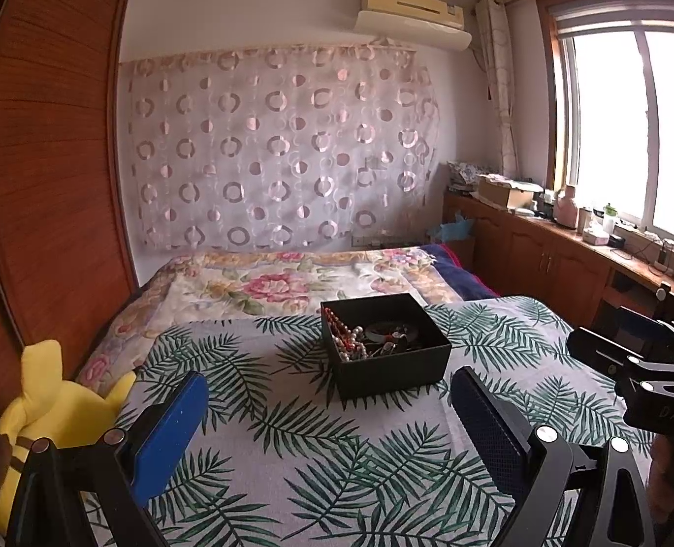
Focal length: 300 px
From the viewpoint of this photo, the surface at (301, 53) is 168 cm away.
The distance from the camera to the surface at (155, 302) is 96 cm.
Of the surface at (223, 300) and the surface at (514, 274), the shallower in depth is the surface at (223, 300).
